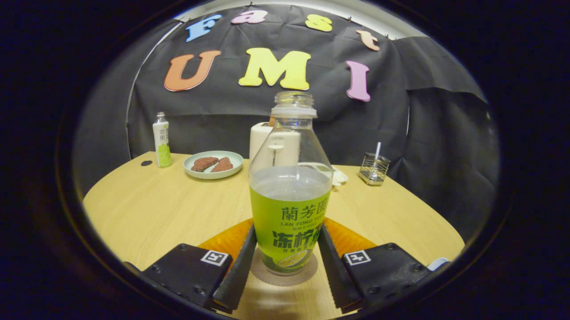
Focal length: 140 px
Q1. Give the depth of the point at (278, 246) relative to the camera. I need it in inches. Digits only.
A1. 3.9

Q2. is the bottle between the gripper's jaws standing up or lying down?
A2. it's standing upright.

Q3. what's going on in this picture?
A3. a gripper is reaching around a clear bottle with a green label on a wooden table, with a plate of brown food and a few other items behind it and colourful letters on a black backdrop.

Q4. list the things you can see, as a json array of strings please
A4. ["clear bottle with green label", "green and white bottle", "plate with brown food", "white boxy object", "small metal holder", "wooden table", "colourful letters", "black backdrop", "gripper jaws"]

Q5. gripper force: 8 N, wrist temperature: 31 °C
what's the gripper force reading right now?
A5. 8 N

